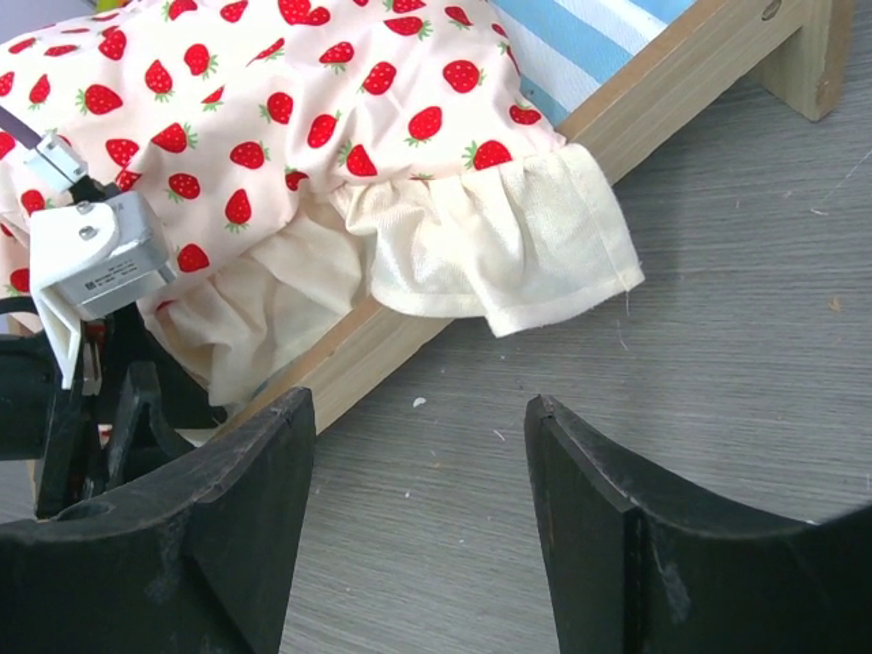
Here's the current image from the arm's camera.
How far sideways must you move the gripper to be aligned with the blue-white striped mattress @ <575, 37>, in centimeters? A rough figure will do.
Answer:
8 cm to the right.
